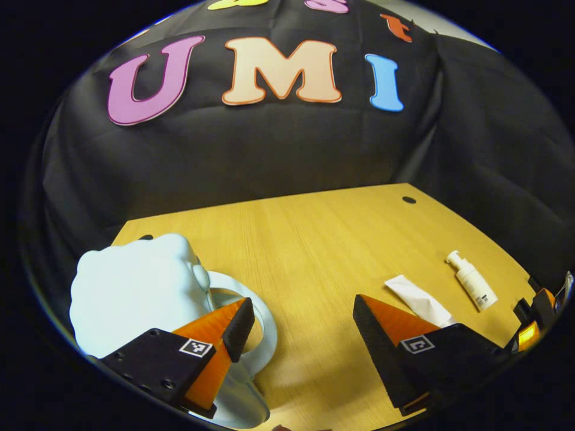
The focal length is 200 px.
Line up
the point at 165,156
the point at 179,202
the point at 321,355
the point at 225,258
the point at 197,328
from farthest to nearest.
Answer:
1. the point at 179,202
2. the point at 165,156
3. the point at 225,258
4. the point at 321,355
5. the point at 197,328

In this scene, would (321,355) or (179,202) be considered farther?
(179,202)

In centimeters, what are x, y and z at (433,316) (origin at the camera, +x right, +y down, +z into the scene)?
(21.4, 17.2, 18.5)

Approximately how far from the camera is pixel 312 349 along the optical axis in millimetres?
207

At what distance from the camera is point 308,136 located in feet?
1.731

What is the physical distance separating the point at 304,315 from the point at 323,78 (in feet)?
2.145

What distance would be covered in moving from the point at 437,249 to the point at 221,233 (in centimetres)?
55.0

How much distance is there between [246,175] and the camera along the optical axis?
21.87 inches

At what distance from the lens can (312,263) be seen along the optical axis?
36.9 centimetres

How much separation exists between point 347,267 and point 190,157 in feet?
1.684

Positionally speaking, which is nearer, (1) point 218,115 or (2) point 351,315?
(2) point 351,315

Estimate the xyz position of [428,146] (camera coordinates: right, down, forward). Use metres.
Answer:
(0.630, -0.366, 0.643)

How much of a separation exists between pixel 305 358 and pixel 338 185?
614 mm

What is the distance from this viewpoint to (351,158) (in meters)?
0.610

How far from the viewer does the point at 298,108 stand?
1.519 feet

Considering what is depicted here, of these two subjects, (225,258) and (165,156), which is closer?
(225,258)

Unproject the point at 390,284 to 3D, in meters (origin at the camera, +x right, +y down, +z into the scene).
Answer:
(0.169, 0.131, 0.267)

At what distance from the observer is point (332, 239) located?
0.436 metres

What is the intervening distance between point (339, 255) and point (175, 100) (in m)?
0.598

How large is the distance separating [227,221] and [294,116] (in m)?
0.381

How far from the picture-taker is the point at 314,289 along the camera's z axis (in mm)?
311

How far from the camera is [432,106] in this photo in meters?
0.529

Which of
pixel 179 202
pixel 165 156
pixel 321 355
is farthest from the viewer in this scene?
pixel 179 202
